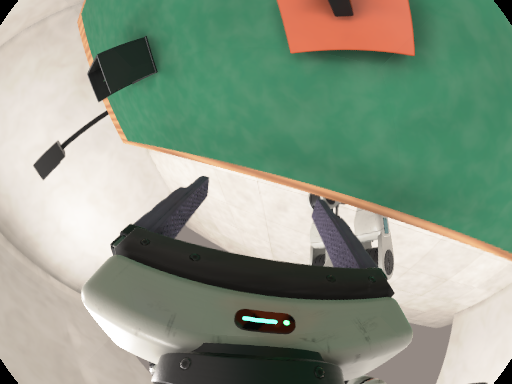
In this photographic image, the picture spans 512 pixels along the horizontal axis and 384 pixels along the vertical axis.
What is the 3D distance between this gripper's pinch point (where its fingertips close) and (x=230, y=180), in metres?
1.846

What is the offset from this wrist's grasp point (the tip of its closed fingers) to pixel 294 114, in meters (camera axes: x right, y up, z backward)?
(0.055, 0.130, -0.064)

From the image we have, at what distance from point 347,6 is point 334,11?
0.015m

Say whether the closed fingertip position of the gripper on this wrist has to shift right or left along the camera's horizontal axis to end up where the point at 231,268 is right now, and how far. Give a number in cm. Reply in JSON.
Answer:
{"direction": "left", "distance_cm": 1.6}

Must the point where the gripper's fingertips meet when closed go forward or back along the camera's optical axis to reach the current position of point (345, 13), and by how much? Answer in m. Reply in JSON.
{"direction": "back", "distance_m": 0.109}

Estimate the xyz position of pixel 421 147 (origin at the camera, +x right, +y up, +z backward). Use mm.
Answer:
(235, 63, -181)

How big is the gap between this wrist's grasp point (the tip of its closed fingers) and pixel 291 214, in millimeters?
1686

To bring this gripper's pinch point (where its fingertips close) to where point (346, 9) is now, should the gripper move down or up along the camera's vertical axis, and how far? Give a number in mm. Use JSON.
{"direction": "up", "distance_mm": 173}

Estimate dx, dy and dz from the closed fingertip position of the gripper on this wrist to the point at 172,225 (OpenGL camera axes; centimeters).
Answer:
(-6.6, -1.8, 8.9)

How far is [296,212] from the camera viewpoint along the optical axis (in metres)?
1.773

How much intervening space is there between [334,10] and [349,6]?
16 millimetres

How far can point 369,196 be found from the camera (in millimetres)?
292

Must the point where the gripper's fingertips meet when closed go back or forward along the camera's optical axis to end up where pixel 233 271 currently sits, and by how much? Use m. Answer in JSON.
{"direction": "back", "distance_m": 0.142}

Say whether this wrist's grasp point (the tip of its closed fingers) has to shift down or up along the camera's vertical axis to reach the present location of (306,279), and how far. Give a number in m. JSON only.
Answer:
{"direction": "down", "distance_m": 0.030}

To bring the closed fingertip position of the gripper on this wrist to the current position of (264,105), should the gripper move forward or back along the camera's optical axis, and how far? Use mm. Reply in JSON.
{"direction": "forward", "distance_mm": 81}

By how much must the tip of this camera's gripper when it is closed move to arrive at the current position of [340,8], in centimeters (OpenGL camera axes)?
(7.0, 17.3, 11.4)

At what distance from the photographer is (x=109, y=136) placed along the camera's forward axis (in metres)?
2.166

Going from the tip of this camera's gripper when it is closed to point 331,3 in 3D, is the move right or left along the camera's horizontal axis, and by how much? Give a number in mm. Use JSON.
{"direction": "right", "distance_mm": 60}

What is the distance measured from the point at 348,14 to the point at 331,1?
0.023m

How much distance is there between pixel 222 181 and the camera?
84.11 inches
